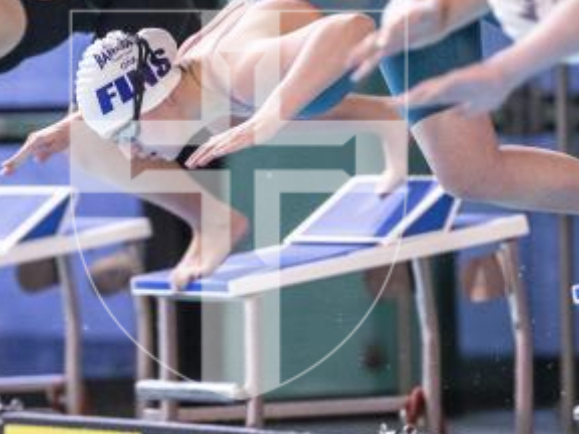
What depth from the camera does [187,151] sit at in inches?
481

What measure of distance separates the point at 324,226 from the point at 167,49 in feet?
8.46

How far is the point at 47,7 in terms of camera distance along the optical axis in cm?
1288

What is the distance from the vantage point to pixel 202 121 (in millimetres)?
11160

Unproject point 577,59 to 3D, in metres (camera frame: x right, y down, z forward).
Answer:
(0.47, -0.25, 6.98)

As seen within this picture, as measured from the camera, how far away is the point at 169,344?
1446 cm

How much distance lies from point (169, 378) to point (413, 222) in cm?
132

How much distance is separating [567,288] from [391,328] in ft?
6.14

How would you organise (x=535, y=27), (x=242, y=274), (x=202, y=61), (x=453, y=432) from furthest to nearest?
(x=453, y=432) → (x=242, y=274) → (x=202, y=61) → (x=535, y=27)

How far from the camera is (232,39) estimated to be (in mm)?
10456

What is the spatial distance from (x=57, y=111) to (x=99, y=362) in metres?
1.24

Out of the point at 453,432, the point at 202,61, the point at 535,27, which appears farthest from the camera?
the point at 453,432

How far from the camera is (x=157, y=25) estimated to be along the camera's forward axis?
1251cm

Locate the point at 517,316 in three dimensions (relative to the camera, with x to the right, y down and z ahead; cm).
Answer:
(72, 31, 1369)

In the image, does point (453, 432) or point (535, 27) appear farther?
point (453, 432)

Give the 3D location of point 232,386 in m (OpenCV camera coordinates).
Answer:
(-0.18, 0.52, 13.29)

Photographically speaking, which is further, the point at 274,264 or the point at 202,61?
the point at 274,264

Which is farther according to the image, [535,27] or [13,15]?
[13,15]

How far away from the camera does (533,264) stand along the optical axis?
1902cm

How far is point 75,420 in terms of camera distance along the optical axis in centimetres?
1321

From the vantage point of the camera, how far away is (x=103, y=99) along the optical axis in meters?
10.9

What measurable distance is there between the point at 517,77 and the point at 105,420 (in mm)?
6428

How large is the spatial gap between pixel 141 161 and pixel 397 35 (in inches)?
226
